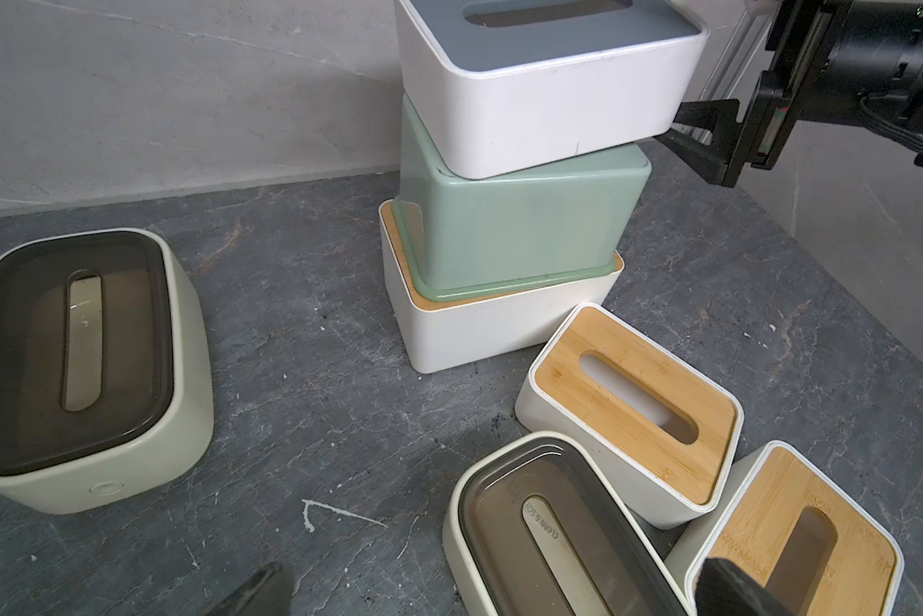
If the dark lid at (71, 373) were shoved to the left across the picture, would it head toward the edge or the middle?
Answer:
the edge
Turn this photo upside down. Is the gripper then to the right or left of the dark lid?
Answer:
left
